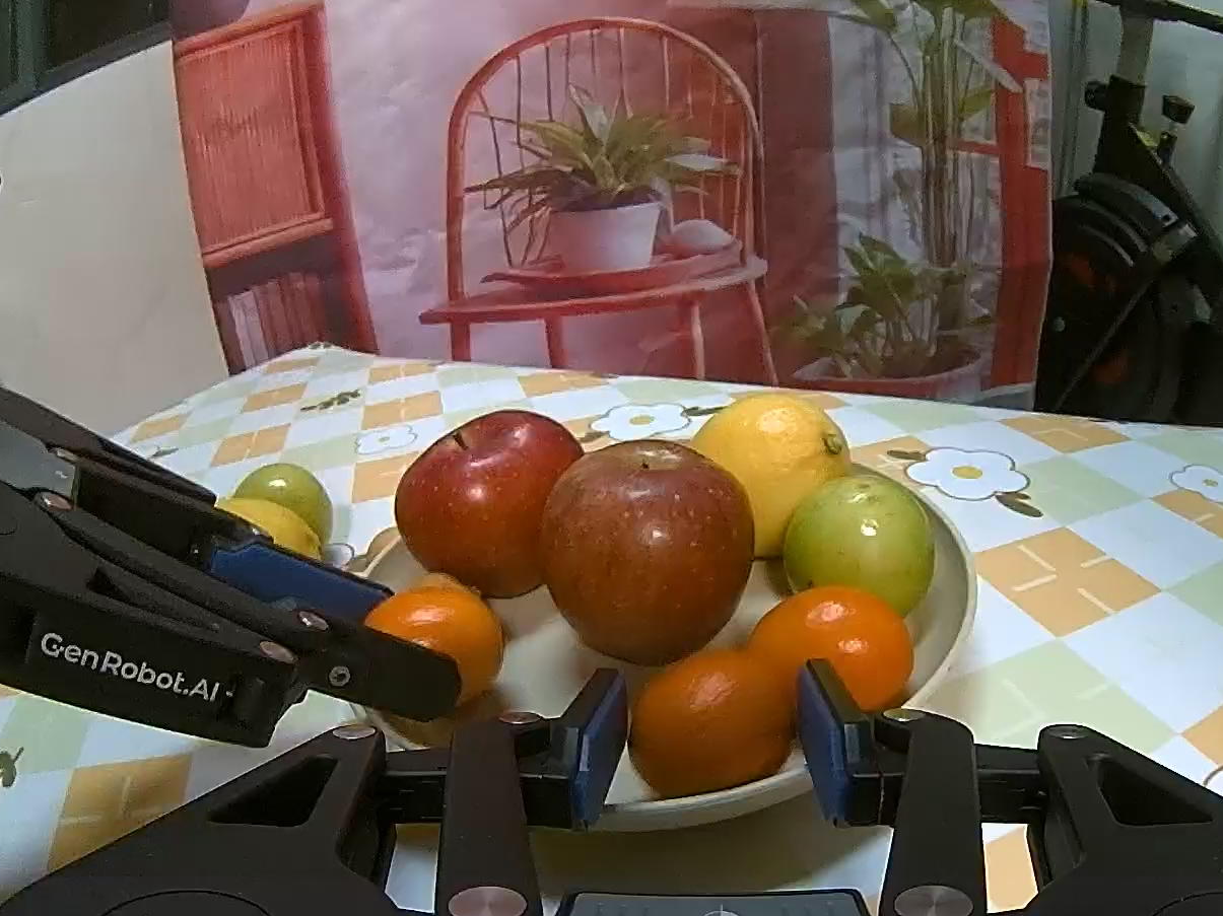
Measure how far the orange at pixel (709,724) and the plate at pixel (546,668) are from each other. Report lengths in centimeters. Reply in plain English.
Straight-line distance, the orange at pixel (709,724) to the plate at pixel (546,668): 10.4 cm.
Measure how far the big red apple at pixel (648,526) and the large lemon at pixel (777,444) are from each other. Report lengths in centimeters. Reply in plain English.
Straight-line distance, the big red apple at pixel (648,526) to the large lemon at pixel (777,444): 6.3 cm.
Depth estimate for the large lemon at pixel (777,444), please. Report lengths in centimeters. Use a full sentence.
The depth of the large lemon at pixel (777,444) is 23.5 cm.
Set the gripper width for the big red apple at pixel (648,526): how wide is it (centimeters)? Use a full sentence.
The true width of the big red apple at pixel (648,526) is 5.7 cm.
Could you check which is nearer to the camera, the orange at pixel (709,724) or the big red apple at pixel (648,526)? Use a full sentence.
Between the orange at pixel (709,724) and the big red apple at pixel (648,526), the one more in the foreground is the orange.
